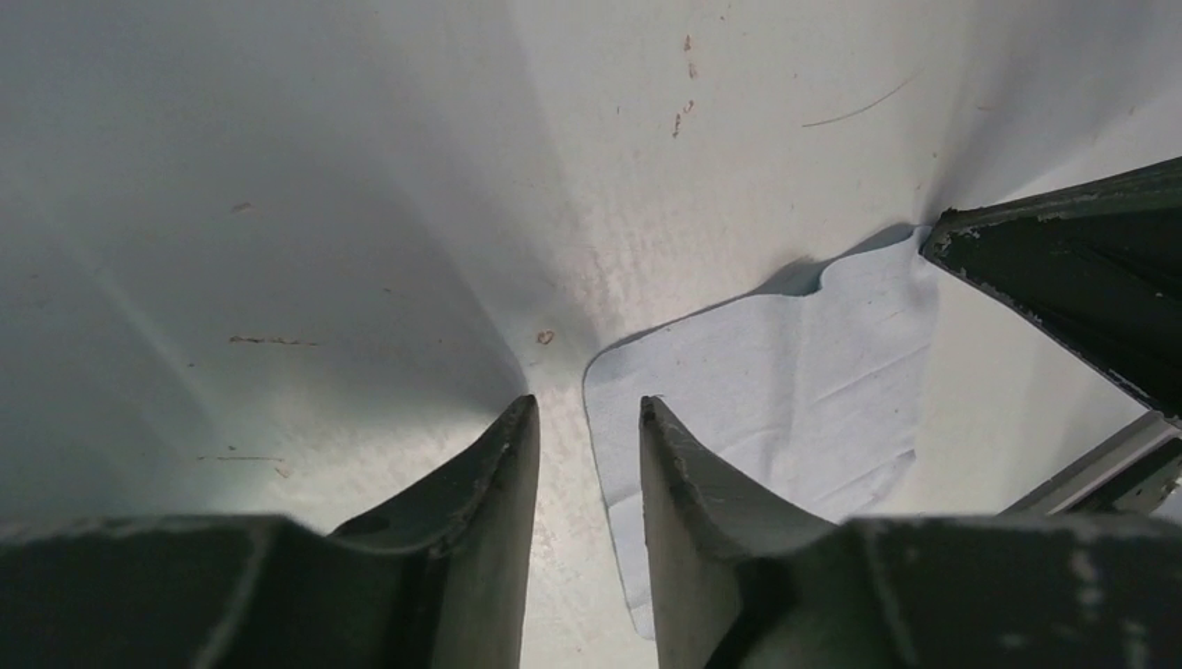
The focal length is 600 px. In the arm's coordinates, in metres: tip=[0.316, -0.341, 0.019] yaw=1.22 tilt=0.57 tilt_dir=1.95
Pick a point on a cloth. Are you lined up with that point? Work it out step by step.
Cloth: at (785, 372)
Spot straight below the gripper: (574, 391)
Error right in the image ≈ 0.072 m
Error up in the image ≈ -0.014 m, ignoring height (the point only appears above the landing spot because of the viewpoint)
Image right, in the arm's axes = (cos(yaw), sin(yaw)) = (cos(1.22), sin(1.22)) = (0.344, 0.939)
Image up, in the arm's axes = (-sin(yaw), cos(yaw)) = (-0.939, 0.344)
Move = error right * image right + error up * image up = 0.072 * (0.344, 0.939) + (-0.014) * (-0.939, 0.344) = (0.038, 0.063) m
New position = tip + move = (0.316, -0.341) + (0.038, 0.063) = (0.354, -0.278) m
Distance to move = sqrt(0.038^2 + 0.063^2) = 0.074 m
Lined up (within 0.02 m)? 0.074 >= 0.02, so no
